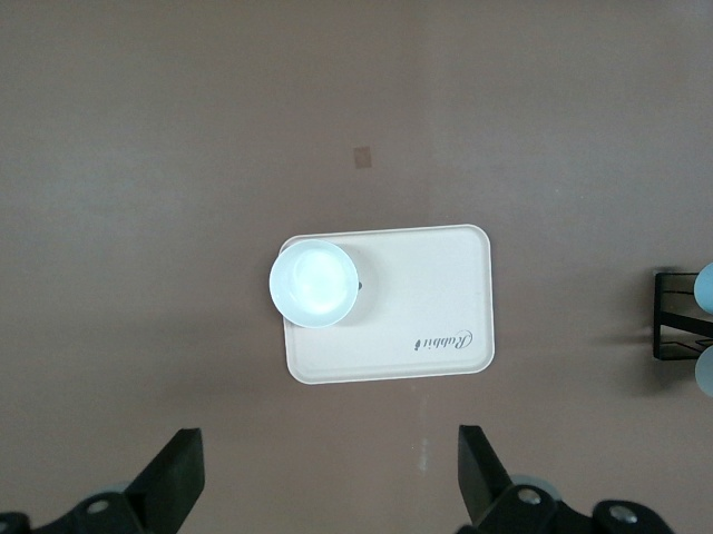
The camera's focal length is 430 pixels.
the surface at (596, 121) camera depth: 616 millimetres
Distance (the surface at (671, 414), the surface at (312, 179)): 645 millimetres
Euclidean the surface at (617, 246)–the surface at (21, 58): 896 millimetres
